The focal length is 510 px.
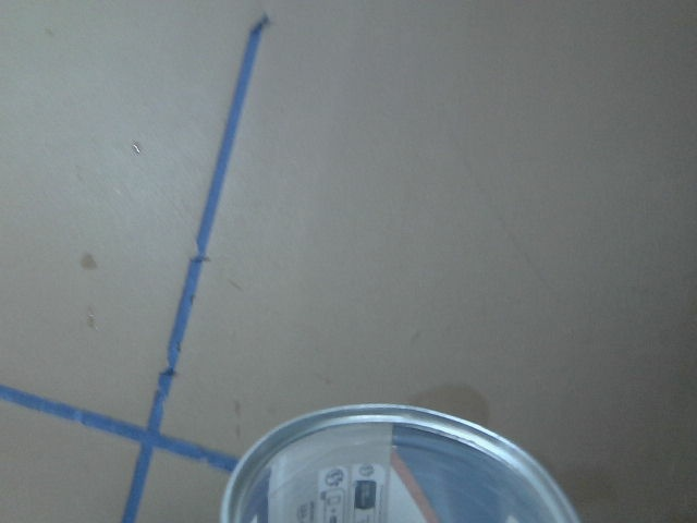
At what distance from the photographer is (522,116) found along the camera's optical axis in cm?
33.4

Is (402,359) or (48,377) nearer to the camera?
(402,359)

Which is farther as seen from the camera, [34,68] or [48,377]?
[34,68]

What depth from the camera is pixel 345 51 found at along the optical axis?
0.372 m

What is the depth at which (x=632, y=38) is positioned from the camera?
1.071 ft

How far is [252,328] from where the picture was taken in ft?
1.140

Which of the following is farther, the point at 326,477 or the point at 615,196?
the point at 615,196

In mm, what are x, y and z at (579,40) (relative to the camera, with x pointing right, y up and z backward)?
(153, 148, -334)

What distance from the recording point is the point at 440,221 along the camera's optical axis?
332 mm

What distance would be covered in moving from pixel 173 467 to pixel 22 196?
257 mm

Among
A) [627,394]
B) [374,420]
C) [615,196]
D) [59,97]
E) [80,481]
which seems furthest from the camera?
[59,97]

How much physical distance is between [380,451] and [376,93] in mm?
277

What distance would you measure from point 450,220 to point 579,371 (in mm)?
119

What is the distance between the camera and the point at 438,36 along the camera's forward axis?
0.358m

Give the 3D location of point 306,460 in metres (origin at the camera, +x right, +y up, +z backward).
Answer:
(-0.012, -0.057, -0.147)

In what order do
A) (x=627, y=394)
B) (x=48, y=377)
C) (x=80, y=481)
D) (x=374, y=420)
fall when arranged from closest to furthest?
(x=374, y=420), (x=627, y=394), (x=80, y=481), (x=48, y=377)

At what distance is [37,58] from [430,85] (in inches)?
13.66

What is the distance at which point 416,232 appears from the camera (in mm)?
335

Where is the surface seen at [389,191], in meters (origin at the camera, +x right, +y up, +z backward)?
(0.027, 0.050, -0.344)

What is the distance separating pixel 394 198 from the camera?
13.49 inches

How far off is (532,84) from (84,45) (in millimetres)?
368

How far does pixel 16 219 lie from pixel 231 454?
0.871ft

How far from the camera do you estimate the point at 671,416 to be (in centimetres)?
28.0
